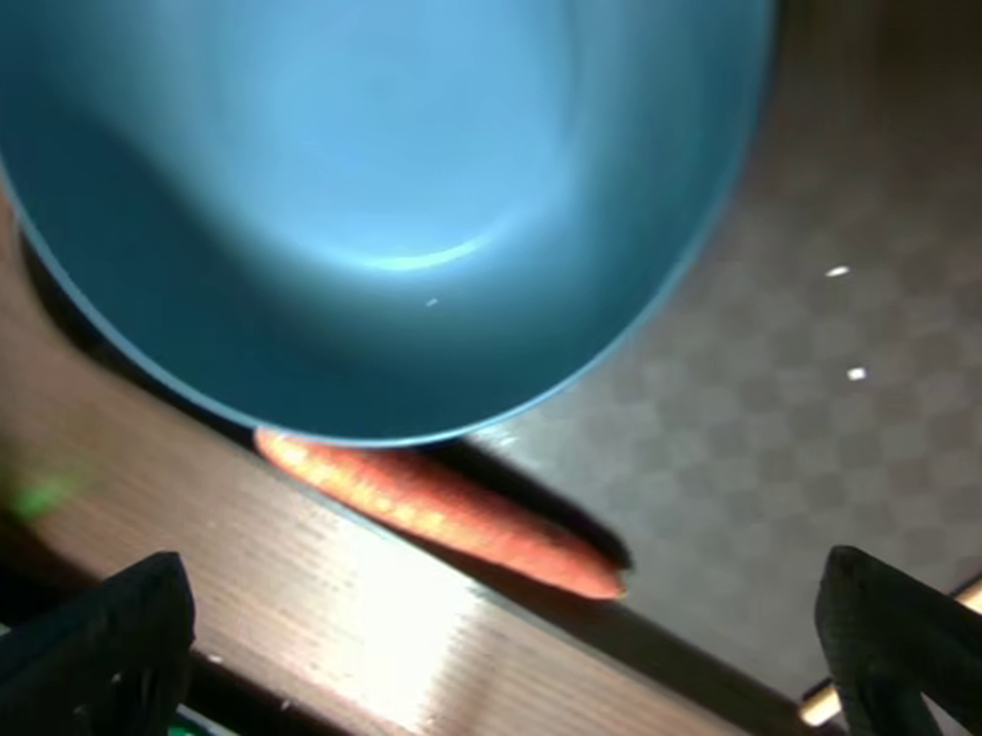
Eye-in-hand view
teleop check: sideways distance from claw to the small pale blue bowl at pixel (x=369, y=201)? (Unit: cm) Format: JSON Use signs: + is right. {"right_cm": -4}
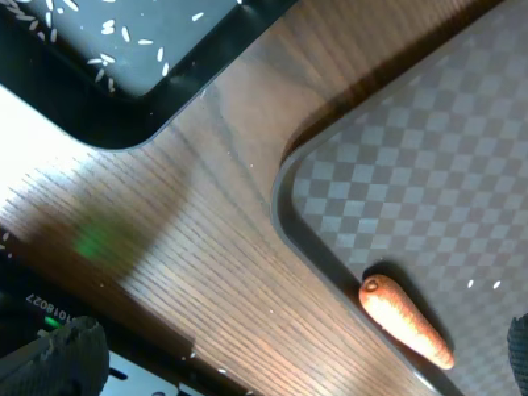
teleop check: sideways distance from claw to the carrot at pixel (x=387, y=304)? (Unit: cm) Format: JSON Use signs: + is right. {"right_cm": 6}
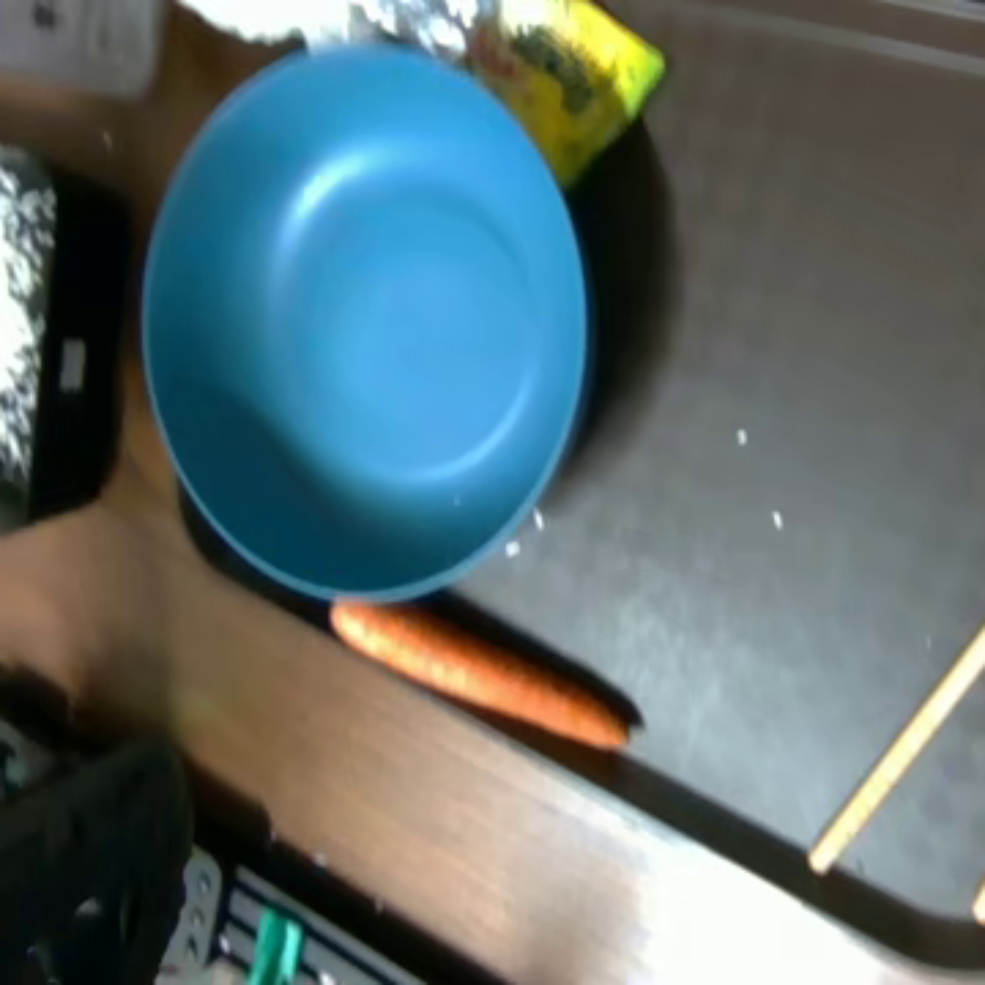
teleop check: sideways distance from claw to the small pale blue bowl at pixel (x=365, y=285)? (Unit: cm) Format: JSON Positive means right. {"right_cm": -10}
